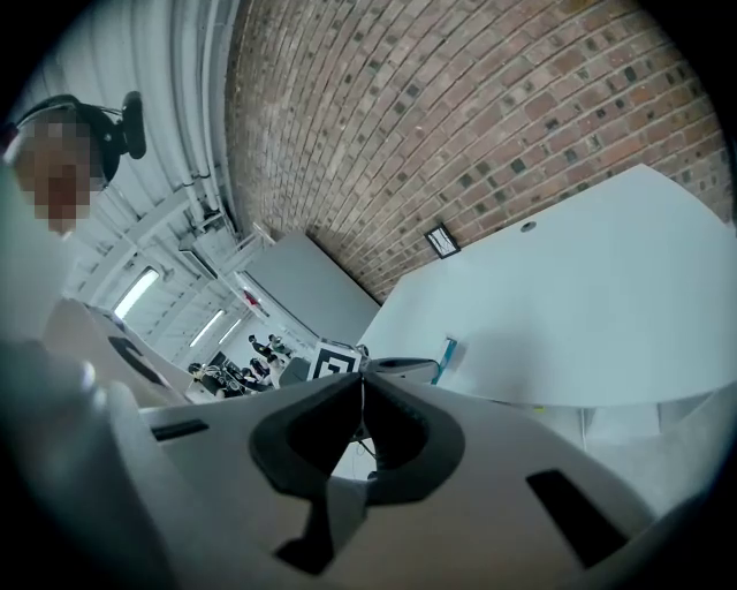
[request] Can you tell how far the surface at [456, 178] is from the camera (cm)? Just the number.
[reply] 54.7
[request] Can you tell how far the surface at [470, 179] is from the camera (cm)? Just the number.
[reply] 52.3
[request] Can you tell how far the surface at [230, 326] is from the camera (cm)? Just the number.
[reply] 428.0
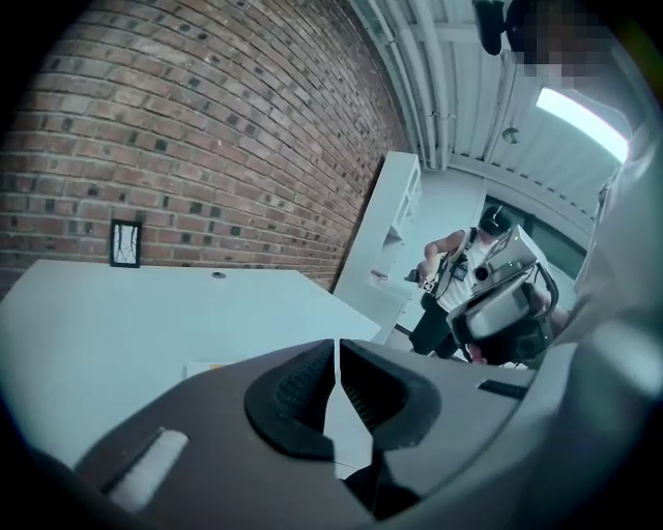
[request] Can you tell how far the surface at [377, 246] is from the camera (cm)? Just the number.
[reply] 127.5
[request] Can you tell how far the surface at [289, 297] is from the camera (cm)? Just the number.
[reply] 63.2
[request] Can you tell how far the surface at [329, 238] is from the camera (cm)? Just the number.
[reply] 119.8
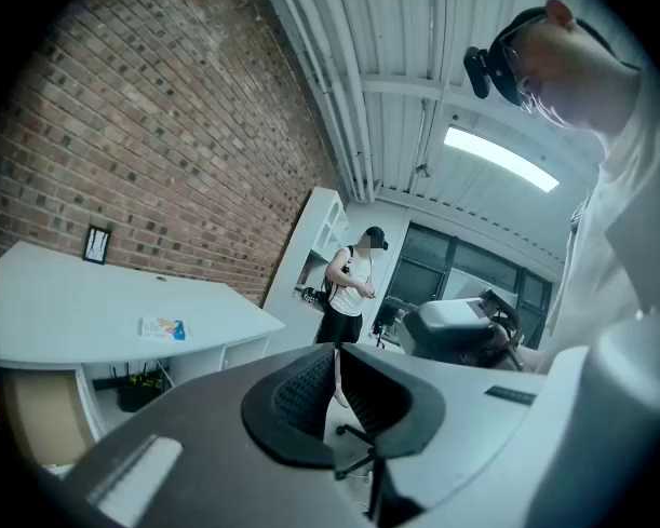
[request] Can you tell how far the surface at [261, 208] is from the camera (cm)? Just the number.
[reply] 120.9
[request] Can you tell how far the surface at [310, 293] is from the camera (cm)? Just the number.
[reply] 162.0
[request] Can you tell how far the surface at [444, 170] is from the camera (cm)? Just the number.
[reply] 168.5
